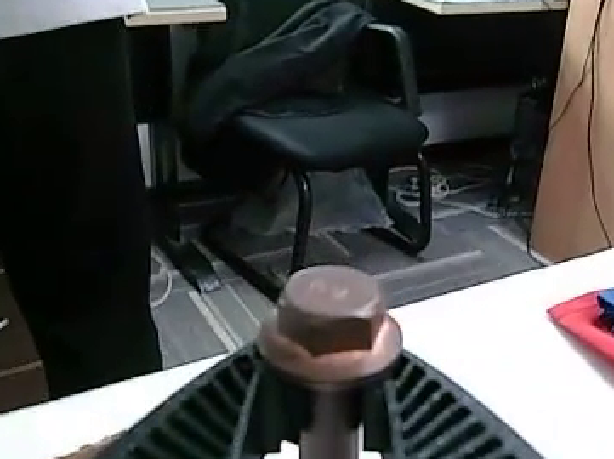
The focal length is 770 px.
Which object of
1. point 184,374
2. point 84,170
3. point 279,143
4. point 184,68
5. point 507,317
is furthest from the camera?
point 184,68

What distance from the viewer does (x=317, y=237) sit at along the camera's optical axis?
6.973 feet

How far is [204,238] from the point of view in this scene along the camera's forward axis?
81.74 inches

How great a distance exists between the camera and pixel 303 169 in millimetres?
1693

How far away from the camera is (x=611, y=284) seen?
2.069 feet

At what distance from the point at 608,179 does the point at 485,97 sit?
0.775 metres

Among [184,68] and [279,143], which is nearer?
[279,143]

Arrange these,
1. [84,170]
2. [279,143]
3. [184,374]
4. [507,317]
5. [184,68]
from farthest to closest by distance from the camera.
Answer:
[184,68], [279,143], [84,170], [507,317], [184,374]

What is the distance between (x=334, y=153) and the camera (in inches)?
67.36

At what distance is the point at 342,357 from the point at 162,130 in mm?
1907

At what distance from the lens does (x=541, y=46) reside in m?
2.388

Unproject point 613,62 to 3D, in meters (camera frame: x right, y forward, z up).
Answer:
(0.717, 1.753, 0.393)

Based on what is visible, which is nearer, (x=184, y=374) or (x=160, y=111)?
(x=184, y=374)

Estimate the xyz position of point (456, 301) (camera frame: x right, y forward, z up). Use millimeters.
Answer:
(120, 607, -58)

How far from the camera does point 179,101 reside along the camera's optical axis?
1.915m

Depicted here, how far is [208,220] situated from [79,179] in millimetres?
1280

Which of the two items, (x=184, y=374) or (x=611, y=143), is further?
(x=611, y=143)

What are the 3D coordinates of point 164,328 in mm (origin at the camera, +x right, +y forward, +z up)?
(-310, 1706, -217)

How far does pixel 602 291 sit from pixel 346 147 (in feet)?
3.955

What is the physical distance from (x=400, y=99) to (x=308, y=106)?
243 millimetres

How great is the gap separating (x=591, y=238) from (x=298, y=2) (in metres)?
0.985

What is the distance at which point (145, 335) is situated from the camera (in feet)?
3.447

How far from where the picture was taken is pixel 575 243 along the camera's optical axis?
6.519ft
